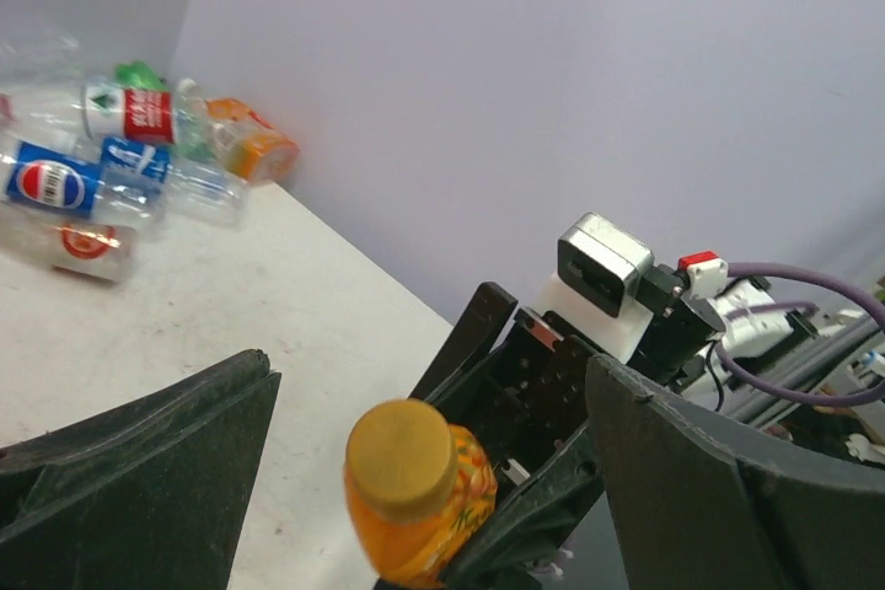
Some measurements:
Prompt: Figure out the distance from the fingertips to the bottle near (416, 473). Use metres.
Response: I'd put it at 0.052 metres.

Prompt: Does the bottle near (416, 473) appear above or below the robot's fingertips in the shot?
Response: In the shot, the bottle near (416, 473) is below the robot's fingertips.

